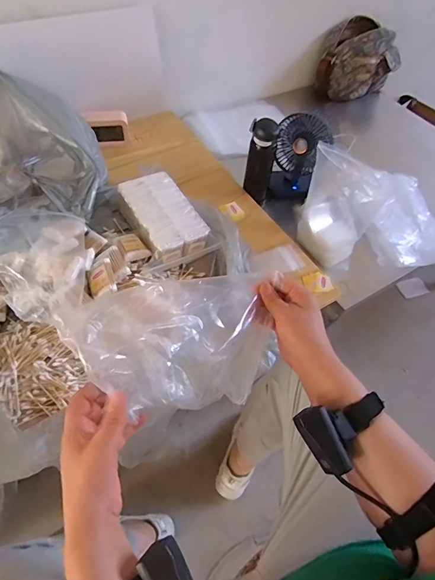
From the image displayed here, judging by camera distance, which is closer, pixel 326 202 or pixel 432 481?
pixel 432 481

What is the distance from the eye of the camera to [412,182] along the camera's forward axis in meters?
1.071

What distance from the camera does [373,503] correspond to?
393 mm

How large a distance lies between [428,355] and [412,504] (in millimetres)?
1100

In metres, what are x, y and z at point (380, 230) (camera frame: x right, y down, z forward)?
(0.394, -0.144, 0.909)

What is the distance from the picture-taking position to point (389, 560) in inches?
16.88

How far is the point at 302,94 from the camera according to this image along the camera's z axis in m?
1.518

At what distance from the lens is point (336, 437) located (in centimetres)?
39.5

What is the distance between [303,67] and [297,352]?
1358mm

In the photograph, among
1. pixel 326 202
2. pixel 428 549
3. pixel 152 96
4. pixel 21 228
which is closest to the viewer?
pixel 428 549

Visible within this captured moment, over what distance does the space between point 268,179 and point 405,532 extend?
2.728 ft

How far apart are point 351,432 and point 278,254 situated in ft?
1.522

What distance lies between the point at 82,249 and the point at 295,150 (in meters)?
0.589

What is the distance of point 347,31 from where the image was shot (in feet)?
4.355

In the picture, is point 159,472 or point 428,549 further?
point 159,472

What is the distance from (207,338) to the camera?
0.454 metres

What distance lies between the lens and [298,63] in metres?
1.408

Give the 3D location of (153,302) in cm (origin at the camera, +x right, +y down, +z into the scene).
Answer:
(-11.2, 2.1, 65.6)

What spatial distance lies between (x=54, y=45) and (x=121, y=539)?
122.7cm

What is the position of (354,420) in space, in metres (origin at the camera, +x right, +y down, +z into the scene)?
(0.150, 0.143, 0.412)

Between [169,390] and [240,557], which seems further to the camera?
[240,557]

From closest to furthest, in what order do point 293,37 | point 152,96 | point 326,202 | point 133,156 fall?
point 326,202, point 133,156, point 152,96, point 293,37

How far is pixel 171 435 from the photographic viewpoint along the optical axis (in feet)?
3.596
